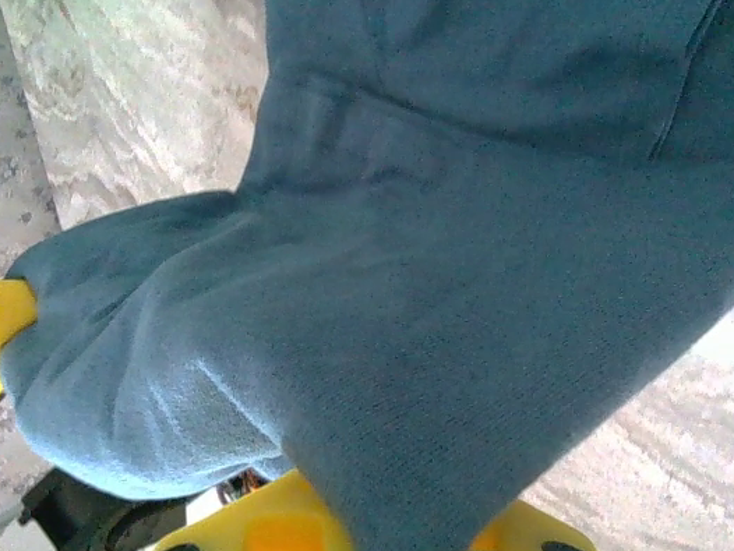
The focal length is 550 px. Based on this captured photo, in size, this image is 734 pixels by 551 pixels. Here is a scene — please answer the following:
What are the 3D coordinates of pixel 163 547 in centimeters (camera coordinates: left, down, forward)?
(2.4, 3.3, 6.4)

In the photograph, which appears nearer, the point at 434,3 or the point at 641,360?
the point at 641,360

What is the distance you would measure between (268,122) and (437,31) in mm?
89

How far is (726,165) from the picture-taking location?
0.162 m

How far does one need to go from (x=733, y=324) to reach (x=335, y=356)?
0.532 ft

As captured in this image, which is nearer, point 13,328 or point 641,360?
point 641,360

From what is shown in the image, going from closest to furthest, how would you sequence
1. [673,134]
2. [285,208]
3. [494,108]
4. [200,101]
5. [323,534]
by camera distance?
[323,534]
[673,134]
[494,108]
[285,208]
[200,101]

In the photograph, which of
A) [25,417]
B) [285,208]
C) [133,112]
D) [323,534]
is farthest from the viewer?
[133,112]

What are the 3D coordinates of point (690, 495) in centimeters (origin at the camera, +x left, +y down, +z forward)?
(-13.3, 9.1, 22.4)

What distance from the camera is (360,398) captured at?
88mm

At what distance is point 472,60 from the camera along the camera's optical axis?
0.202 meters

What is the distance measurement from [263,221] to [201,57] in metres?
0.167

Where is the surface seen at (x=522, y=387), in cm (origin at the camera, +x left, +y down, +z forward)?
(-2.6, 1.9, 9.3)

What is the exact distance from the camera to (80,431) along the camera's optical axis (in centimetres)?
13.7

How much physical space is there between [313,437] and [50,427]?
9.7 cm

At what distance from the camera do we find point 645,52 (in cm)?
16.8

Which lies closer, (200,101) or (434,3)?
(434,3)

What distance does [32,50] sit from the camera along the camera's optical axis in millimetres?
454

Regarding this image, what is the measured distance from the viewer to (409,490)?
2.99 inches

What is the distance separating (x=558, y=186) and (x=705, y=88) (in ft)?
0.167

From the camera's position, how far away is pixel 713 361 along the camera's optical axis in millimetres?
198

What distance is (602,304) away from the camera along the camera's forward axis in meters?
0.116

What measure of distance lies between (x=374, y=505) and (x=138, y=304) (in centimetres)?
10.4
